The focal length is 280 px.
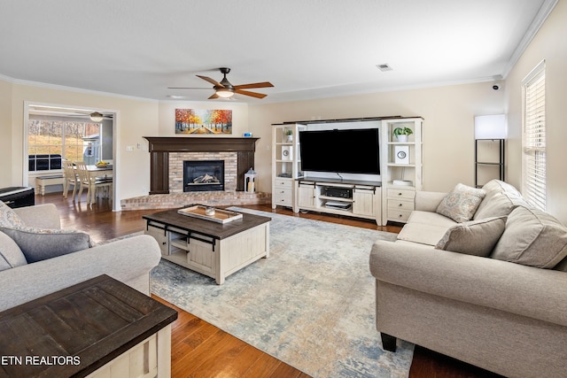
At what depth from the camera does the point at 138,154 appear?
6.21m

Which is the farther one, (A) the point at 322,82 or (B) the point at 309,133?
(B) the point at 309,133

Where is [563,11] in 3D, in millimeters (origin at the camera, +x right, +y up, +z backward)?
(1991, 1262, -2014)

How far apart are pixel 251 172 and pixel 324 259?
12.3ft

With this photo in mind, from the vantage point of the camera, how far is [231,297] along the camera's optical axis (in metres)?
2.45

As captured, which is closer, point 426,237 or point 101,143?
point 426,237

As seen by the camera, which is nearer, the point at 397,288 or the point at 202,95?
the point at 397,288

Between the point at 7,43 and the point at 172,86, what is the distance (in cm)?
219

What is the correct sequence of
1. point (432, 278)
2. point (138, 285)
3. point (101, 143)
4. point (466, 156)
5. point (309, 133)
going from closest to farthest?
point (432, 278), point (138, 285), point (466, 156), point (309, 133), point (101, 143)

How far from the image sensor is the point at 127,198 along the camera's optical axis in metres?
6.04

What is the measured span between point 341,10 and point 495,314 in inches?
93.2

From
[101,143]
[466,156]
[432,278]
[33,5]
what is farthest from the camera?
[101,143]

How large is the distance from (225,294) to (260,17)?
2440mm

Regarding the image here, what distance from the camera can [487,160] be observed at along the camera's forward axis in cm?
441

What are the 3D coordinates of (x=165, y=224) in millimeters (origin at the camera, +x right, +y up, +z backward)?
(-1277, -382, -3051)

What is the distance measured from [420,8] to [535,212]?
5.81ft

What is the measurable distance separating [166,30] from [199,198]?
4.03 metres

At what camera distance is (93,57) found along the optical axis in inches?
137

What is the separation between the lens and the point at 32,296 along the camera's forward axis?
4.08ft

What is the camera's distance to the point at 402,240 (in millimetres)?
2652

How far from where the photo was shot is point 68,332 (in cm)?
98

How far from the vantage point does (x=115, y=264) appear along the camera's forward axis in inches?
62.3

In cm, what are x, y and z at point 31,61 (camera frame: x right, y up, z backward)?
(-324, 164, -364)
